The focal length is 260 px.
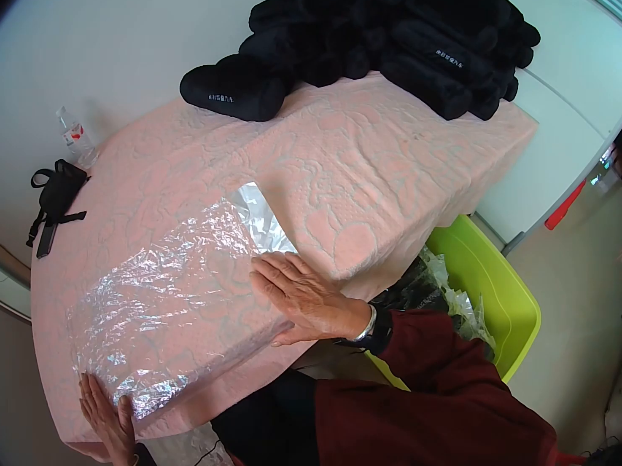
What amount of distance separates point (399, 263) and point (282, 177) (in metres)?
0.305

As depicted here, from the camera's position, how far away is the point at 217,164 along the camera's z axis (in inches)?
19.83

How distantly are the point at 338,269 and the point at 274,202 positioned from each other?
6.57 inches

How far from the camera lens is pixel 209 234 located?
0.389 metres

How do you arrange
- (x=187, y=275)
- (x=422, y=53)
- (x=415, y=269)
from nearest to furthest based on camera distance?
(x=187, y=275), (x=422, y=53), (x=415, y=269)

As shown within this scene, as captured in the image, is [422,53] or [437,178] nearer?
[437,178]

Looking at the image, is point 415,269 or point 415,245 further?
point 415,269

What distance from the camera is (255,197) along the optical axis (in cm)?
40.4

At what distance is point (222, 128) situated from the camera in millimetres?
577

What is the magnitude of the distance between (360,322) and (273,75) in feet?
1.720

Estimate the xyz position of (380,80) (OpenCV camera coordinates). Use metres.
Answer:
(0.217, -0.502, 0.716)

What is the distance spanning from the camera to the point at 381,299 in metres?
0.733

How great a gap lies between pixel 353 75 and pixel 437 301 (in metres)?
0.764

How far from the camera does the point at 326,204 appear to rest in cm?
44.8

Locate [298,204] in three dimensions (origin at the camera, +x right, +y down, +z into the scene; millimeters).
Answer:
(-22, -49, 449)

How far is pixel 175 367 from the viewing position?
11.76 inches

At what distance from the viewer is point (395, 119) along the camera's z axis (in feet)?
1.944

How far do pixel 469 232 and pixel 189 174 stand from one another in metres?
0.853

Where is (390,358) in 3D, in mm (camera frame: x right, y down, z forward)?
(107, 172, 311)

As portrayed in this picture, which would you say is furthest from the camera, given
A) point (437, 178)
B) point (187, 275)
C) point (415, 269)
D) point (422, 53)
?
point (415, 269)

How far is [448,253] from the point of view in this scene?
2.949ft

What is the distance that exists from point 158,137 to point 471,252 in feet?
3.526

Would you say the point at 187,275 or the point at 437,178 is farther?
the point at 437,178
